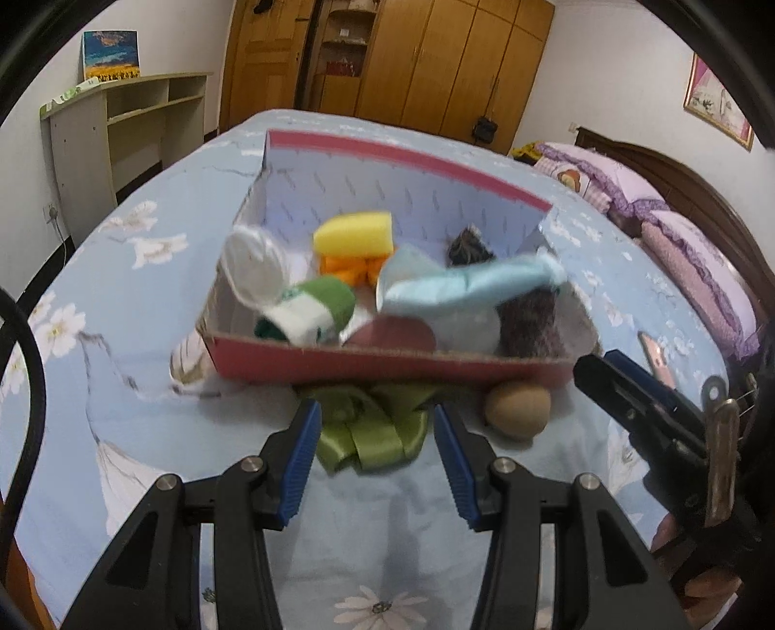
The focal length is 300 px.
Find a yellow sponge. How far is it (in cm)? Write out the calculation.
Location: (359, 235)
Edges: (314, 234), (392, 234)
Apparent size = 392 - 314 = 78 px
Actual size: about 5.4 cm
Depth = focal length * actual size / apparent size = 300 * 5.4 / 78 = 20.8 cm
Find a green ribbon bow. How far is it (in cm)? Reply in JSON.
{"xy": [380, 427], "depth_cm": 15.8}
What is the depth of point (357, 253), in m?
0.197
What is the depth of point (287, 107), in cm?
223.8
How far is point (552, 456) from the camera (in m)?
0.176
